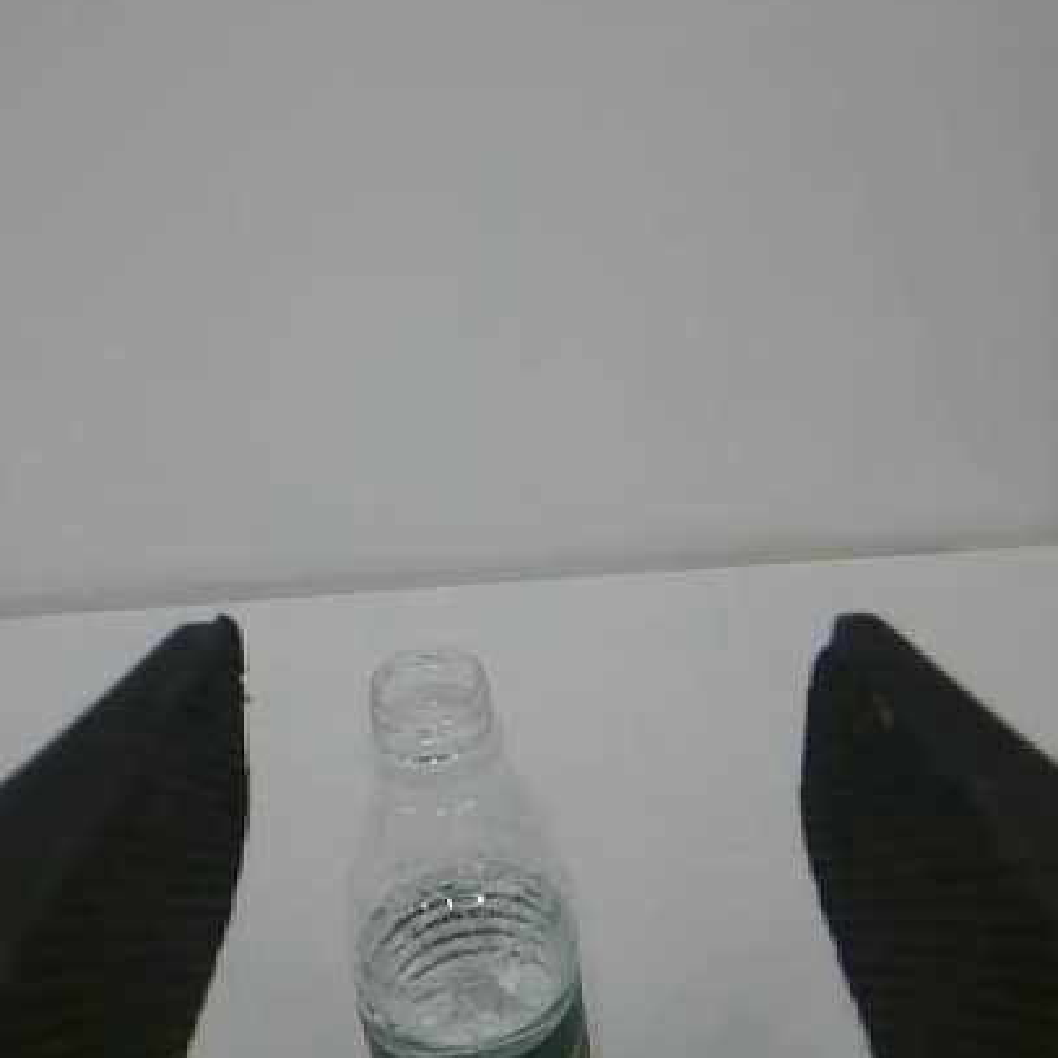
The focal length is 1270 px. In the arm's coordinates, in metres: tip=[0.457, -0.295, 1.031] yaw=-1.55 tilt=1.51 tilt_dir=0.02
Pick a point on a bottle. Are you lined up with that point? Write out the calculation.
Bottle: pixel (461, 861)
Where the gripper would land if lowered vertically: below the picture
Error right in the picture ≈ -0.014 m
Error up in the picture ≈ 0.133 m
Picture right, in the arm's axes = (cos(yaw), sin(yaw)) = (cos(-1.55), sin(-1.55)) = (0.021, -1.000)
Picture up, in the arm's axes = (-sin(yaw), cos(yaw)) = (1.000, 0.021)
Move = error right * picture right + error up * picture up = -0.014 * (0.021, -1.000) + 0.133 * (1.000, 0.021) = (0.133, 0.017) m
New position = tip + move = (0.457, -0.295) + (0.133, 0.017) = (0.590, -0.278) m
Distance to move = sqrt(0.133^2 + 0.017^2) = 0.134 m
Lined up (within 0.02 m)? 0.134 >= 0.02, so no
